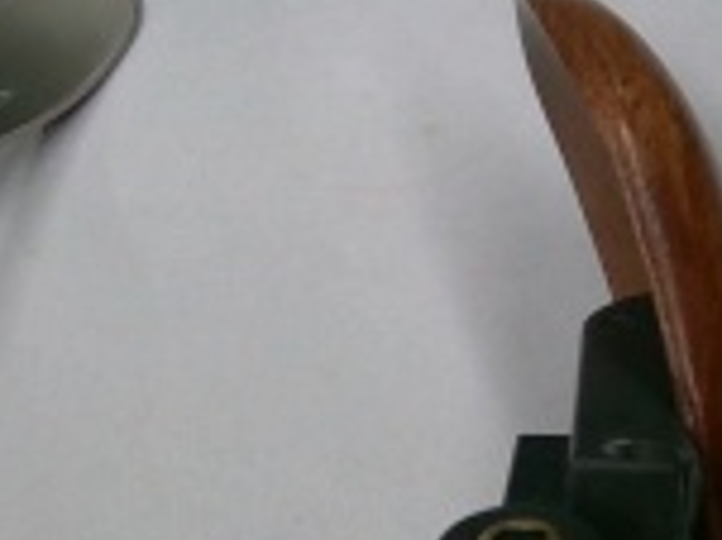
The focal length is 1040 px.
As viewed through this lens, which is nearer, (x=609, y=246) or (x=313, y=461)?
(x=609, y=246)

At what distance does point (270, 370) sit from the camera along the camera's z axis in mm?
125

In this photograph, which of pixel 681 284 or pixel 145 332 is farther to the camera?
pixel 145 332

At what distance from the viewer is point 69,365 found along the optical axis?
13.3 cm

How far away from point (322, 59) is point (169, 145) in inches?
0.88

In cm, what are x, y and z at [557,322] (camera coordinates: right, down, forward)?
(2.2, 0.6, 11.8)

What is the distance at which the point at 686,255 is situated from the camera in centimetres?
7.6

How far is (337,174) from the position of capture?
134 millimetres

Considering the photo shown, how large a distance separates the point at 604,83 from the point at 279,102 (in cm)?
6.6

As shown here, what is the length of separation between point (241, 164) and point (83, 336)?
2.8cm

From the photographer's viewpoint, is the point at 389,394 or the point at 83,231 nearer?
the point at 389,394

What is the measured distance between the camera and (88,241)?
0.458 ft

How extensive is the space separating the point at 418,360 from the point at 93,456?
0.038 m

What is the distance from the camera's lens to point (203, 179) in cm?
13.9

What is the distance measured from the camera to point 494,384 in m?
0.117

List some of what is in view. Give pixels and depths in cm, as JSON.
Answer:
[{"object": "wooden spoon", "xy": [652, 183], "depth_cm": 7.8}]

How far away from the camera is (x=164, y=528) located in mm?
121

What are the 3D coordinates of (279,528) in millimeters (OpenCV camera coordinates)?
(-8, 28, 117)
